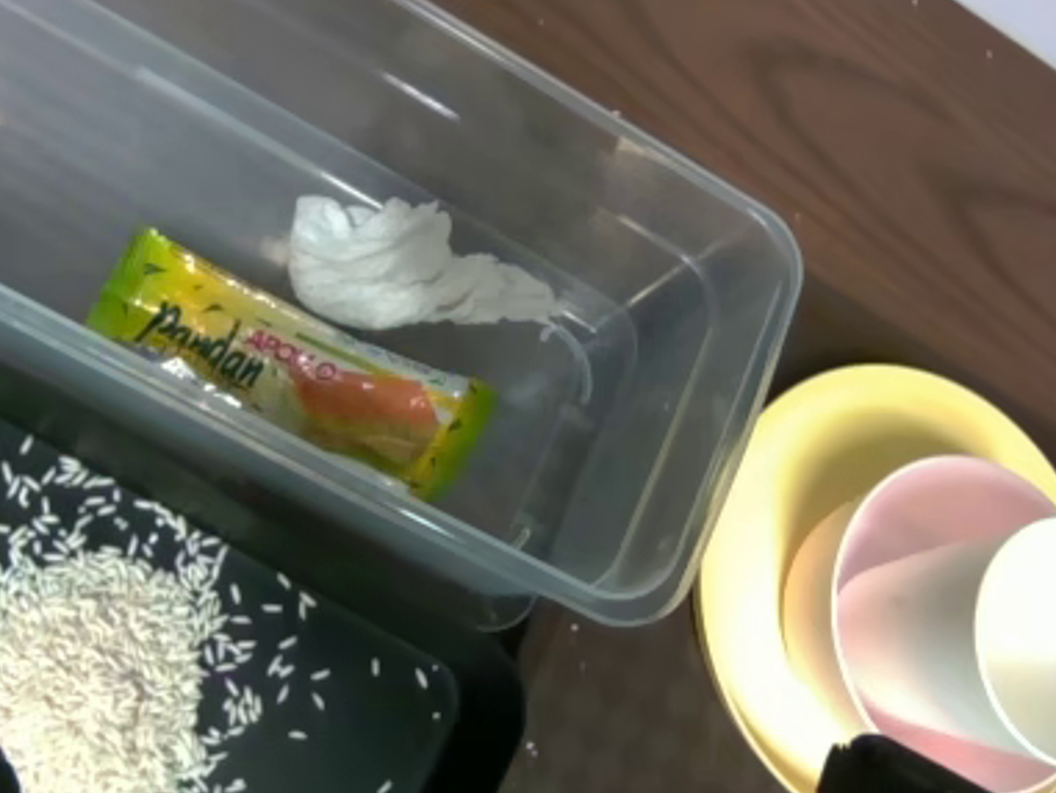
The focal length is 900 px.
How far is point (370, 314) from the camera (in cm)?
31.2
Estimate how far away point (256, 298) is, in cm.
30.3
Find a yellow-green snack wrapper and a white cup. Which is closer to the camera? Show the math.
Yellow-green snack wrapper: at (389, 411), depth ~ 31.0 cm
White cup: at (1004, 630), depth ~ 27.4 cm
Compare the depths: 27.4 < 31.0
Closer to the camera: white cup
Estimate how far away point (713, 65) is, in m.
0.40
